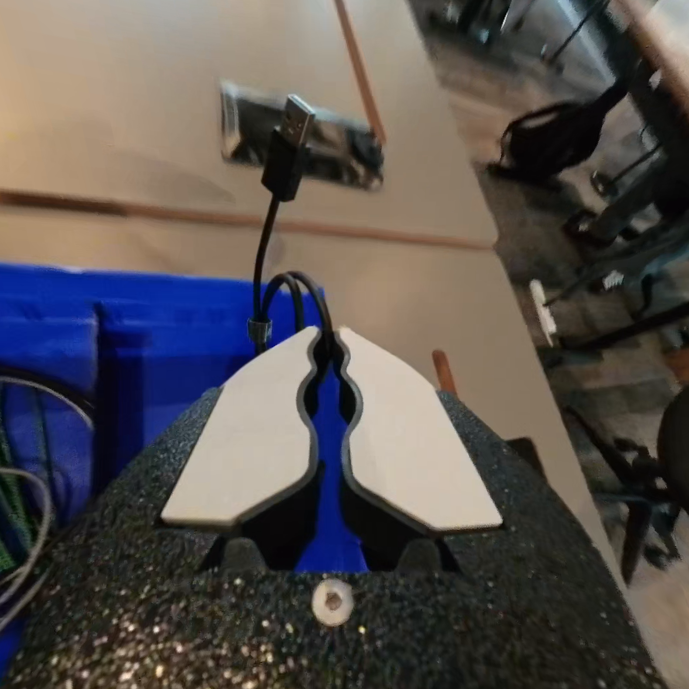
- Which has the larger distance to the camera, the spot at pixel (548, 372) or the black usb plug at (286, 143)?
- From the camera's viewpoint, the farther of the spot at pixel (548, 372) and the black usb plug at (286, 143) is the spot at pixel (548, 372).
- How far does the spot at pixel (481, 4) lie from the point of view of this shot? A rough figure will do.
- The estimated depth of the spot at pixel (481, 4) from the camera is 245 cm.
- Depth comparison between the spot at pixel (461, 109) and the spot at pixel (264, 5): which is farther?
- As for the spot at pixel (461, 109) and the spot at pixel (264, 5), the farther away is the spot at pixel (461, 109).
- Who's closer to the camera, the spot at pixel (304, 210) or the spot at pixel (643, 285)?
- The spot at pixel (304, 210) and the spot at pixel (643, 285) differ in depth, and the closer of them is the spot at pixel (304, 210).
- Please determine how far apart the spot at pixel (264, 5) and the black usb plug at (286, 143) are. A rough figure will do.
- The distance of the spot at pixel (264, 5) from the black usb plug at (286, 143) is about 58 cm.
